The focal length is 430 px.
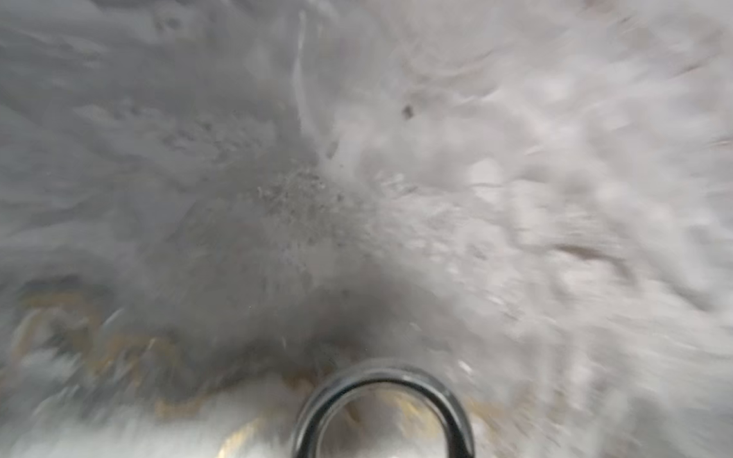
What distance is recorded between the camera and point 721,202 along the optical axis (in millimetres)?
158

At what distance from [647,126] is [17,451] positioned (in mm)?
210

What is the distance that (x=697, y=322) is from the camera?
0.517ft

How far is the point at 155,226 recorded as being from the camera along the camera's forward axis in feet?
0.381

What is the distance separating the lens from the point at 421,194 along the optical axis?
13.1 centimetres

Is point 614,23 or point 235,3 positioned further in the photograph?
point 614,23

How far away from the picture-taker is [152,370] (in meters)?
0.117

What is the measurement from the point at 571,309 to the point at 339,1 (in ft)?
0.386

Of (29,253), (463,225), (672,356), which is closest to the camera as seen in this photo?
(29,253)

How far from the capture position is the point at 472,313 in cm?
13.7

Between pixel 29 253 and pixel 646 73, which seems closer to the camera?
pixel 29 253

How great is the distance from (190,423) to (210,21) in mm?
101

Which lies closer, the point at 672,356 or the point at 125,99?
the point at 125,99

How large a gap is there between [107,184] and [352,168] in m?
0.063

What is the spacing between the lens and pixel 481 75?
135 mm

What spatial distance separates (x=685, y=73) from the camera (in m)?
0.153

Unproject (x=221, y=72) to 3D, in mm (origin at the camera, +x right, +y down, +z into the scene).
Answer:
(-38, -38, 119)

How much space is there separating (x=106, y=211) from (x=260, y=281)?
0.135 feet

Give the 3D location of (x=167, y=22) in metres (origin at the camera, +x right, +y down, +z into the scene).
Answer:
(-0.050, -0.049, 0.116)

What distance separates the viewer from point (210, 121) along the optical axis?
118 millimetres

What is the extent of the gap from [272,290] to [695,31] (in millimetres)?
170

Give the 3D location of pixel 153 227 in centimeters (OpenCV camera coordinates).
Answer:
(-5.5, 0.0, 11.6)

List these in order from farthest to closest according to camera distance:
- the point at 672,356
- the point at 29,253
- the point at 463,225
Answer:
the point at 672,356 > the point at 463,225 > the point at 29,253
